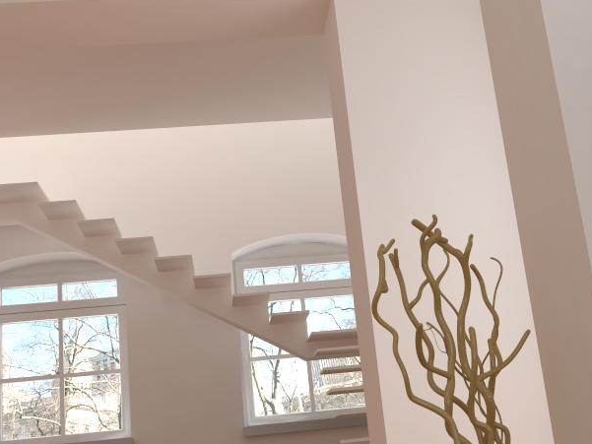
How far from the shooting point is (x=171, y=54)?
5943 millimetres

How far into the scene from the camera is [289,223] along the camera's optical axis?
326 inches

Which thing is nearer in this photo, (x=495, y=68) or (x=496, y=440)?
(x=496, y=440)

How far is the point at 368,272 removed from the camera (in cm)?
413

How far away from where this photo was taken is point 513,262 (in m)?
4.20

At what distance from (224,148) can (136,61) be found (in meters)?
2.52

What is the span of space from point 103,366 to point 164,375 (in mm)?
2284

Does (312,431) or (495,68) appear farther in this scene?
(312,431)

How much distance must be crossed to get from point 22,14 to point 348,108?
175 centimetres

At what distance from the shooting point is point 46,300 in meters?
10.0

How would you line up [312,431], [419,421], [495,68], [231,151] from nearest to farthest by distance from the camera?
1. [495,68]
2. [419,421]
3. [312,431]
4. [231,151]

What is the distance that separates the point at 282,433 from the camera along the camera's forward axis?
25.4 ft

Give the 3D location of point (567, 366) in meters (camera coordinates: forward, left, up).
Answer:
(1.78, -0.56, -0.30)

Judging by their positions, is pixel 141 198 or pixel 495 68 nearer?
pixel 495 68

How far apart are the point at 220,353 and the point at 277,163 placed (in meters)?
1.91

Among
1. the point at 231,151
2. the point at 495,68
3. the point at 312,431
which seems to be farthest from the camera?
the point at 231,151

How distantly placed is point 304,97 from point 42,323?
4776 mm

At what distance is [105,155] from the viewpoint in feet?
27.4

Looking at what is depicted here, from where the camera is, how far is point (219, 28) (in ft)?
15.9

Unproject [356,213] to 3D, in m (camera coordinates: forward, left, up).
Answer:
(4.31, -0.30, 0.04)

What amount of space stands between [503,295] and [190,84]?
3182mm

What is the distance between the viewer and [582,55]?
1761 millimetres

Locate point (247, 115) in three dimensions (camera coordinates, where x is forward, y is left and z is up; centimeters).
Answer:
(708, 39, 86)
